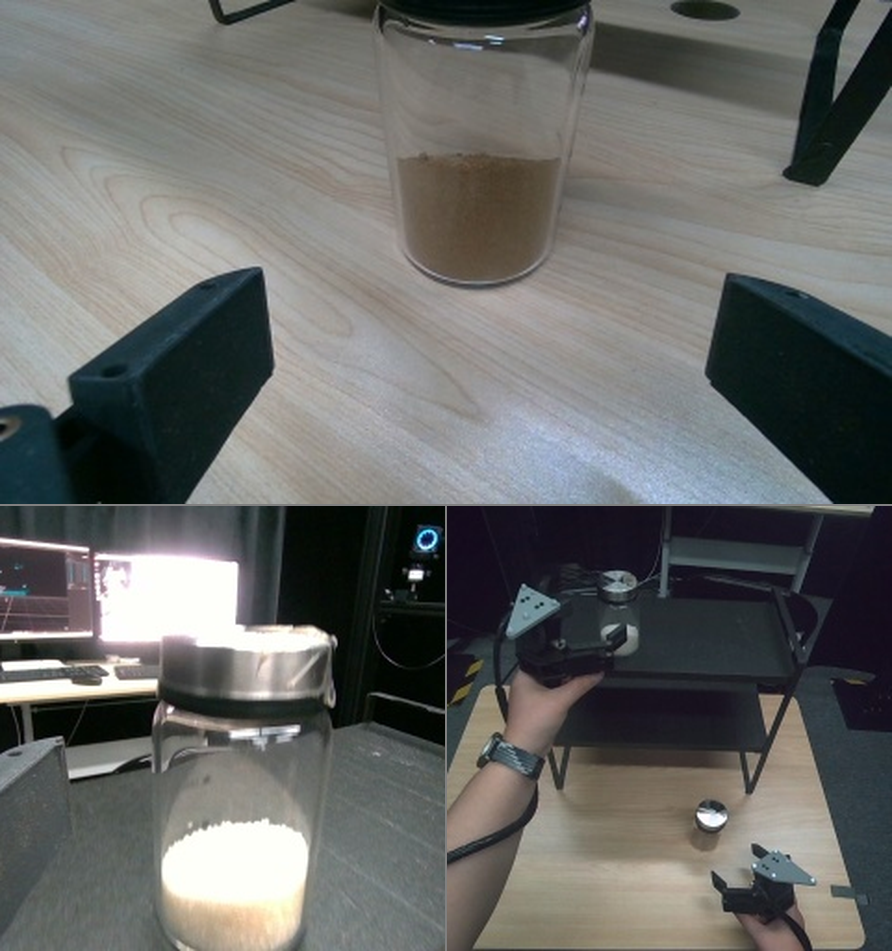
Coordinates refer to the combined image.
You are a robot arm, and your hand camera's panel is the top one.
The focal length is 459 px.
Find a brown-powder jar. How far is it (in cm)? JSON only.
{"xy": [481, 158], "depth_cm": 10.1}
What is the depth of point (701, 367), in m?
0.109
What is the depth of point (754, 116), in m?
0.189
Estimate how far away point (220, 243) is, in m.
0.147
